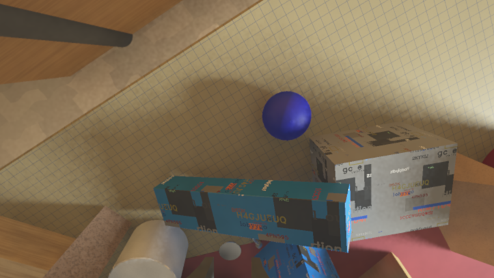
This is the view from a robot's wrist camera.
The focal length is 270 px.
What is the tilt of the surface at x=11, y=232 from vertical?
0°
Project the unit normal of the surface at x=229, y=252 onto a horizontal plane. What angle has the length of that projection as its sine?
0°
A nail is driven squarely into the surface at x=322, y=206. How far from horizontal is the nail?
63°
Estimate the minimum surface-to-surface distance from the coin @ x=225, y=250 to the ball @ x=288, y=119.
13.4 cm
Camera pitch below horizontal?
73°
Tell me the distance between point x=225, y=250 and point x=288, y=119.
17.3 cm
